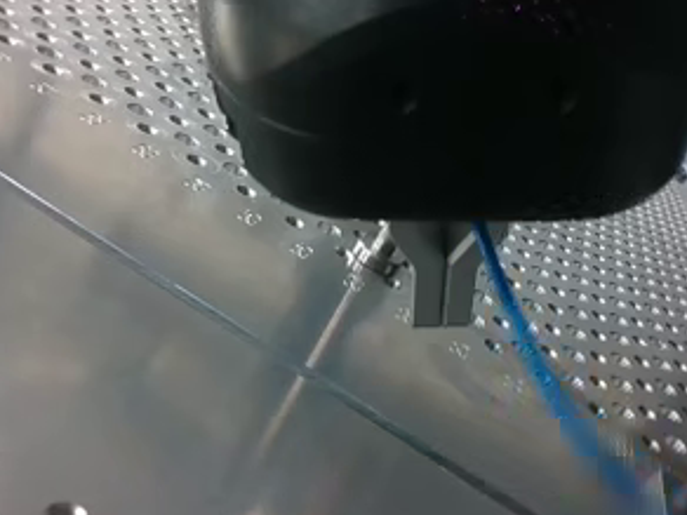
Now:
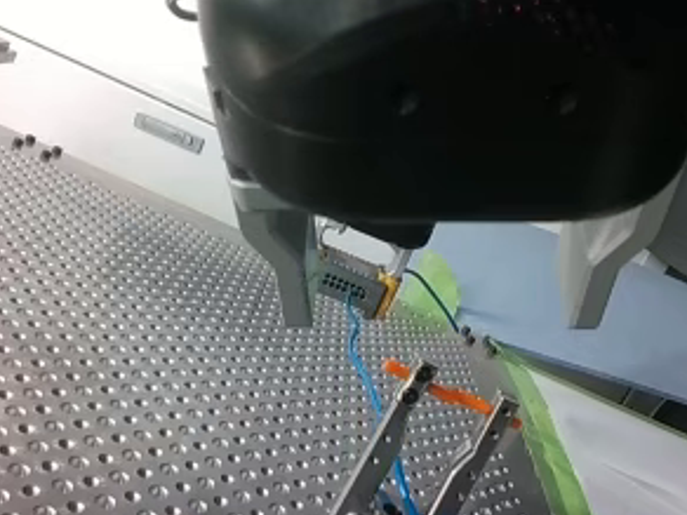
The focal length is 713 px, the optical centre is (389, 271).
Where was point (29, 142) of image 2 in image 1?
out of view
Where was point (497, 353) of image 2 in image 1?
out of view
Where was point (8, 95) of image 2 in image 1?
out of view
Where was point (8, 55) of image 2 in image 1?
out of view
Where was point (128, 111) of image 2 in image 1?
out of view
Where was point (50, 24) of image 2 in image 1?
out of view
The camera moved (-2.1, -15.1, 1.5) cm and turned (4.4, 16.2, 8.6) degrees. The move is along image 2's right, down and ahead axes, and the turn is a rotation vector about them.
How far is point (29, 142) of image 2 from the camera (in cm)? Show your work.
In image 1: out of view, so can't triangulate
Estimated depth ≈ 76.4 cm
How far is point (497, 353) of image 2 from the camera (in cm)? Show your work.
In image 1: out of view, so can't triangulate
Estimated depth ≈ 83.2 cm
